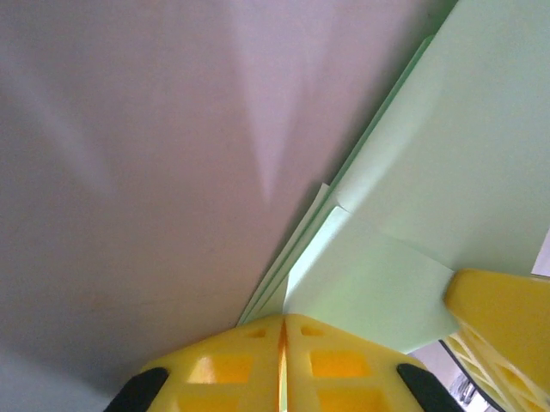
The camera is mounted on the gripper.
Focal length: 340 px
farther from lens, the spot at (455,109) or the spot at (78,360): spot at (455,109)
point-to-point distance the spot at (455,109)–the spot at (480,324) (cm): 6.3
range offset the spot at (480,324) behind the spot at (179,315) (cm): 2.7
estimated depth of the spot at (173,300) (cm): 6.8
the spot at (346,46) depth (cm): 7.1
